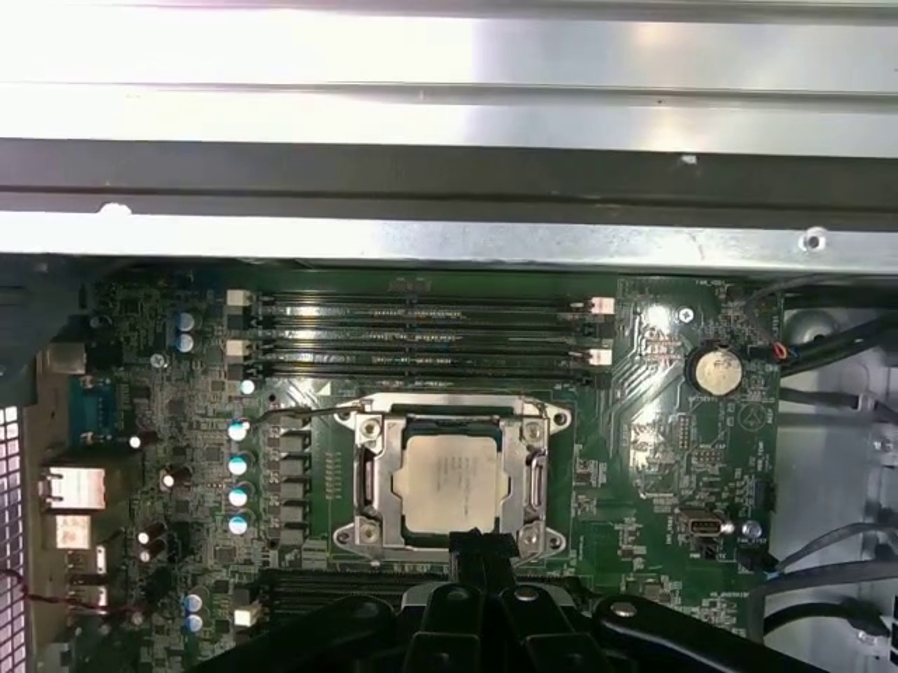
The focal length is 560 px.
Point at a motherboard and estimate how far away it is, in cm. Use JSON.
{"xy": [288, 433], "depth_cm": 24.3}
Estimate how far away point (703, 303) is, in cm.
24.2
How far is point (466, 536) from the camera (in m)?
0.153
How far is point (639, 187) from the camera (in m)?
0.091
